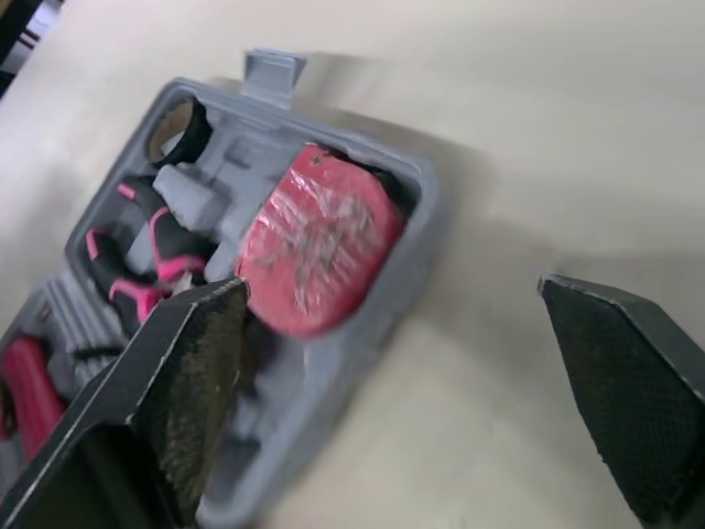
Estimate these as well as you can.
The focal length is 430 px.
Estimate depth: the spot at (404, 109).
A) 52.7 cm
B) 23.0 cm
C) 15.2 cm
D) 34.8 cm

C) 15.2 cm

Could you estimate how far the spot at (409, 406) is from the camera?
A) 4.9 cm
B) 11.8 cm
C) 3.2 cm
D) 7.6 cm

B) 11.8 cm

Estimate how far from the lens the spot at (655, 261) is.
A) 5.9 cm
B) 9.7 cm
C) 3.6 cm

B) 9.7 cm

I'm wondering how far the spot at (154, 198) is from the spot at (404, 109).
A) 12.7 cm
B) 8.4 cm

A) 12.7 cm

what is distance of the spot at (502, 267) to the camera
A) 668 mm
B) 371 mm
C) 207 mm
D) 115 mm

D) 115 mm

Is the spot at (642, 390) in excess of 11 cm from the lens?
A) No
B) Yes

A) No

